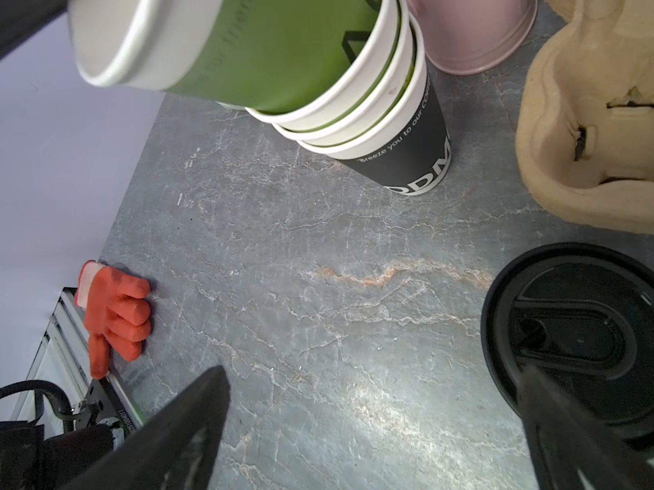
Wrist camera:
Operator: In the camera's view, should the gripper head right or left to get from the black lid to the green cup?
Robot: Left
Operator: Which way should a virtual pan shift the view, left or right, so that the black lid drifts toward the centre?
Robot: Right
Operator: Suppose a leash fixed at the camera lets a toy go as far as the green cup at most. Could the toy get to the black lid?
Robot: No
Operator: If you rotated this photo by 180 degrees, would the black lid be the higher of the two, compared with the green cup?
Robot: Yes
